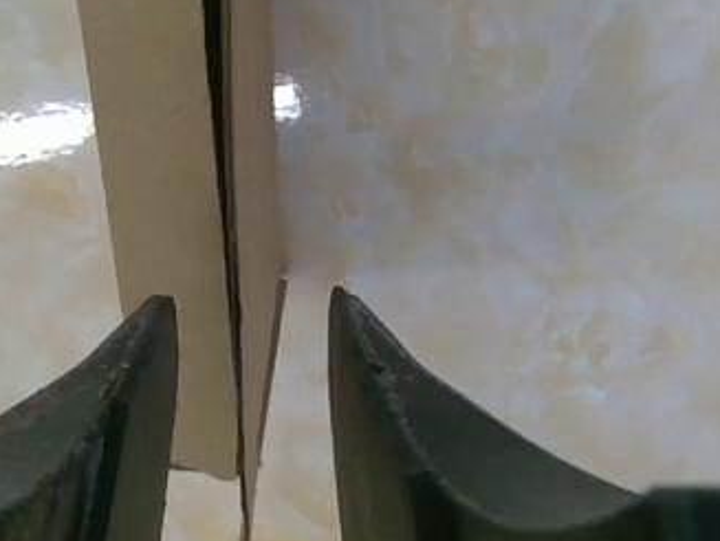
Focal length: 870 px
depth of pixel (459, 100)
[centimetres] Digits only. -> 24.5
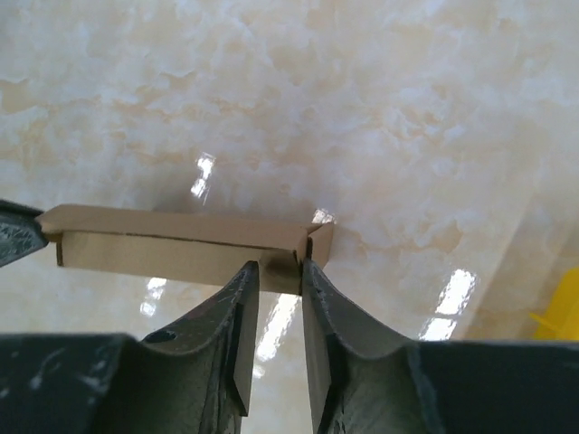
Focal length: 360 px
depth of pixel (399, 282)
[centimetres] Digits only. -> 22.3
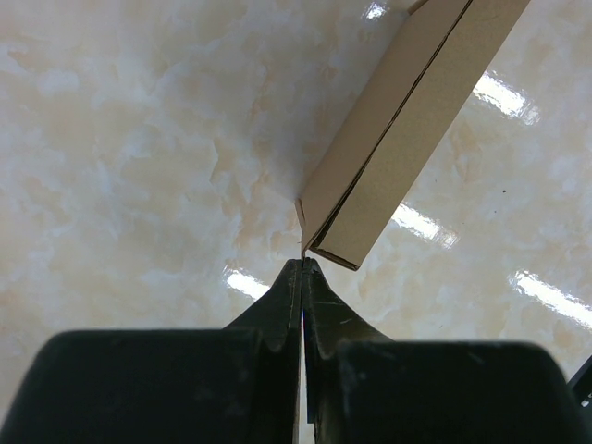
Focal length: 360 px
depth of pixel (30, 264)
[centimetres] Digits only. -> 24.5
